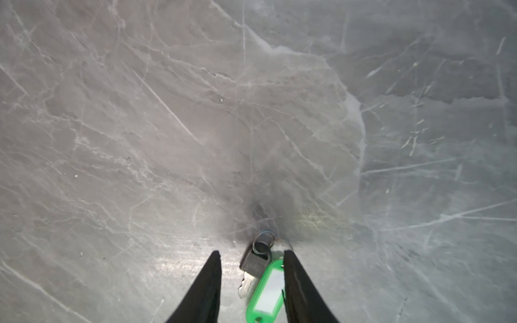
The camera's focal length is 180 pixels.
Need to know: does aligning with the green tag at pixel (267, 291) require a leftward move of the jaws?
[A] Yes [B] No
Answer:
[B] No
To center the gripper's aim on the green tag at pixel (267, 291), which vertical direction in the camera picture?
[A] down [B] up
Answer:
[A] down
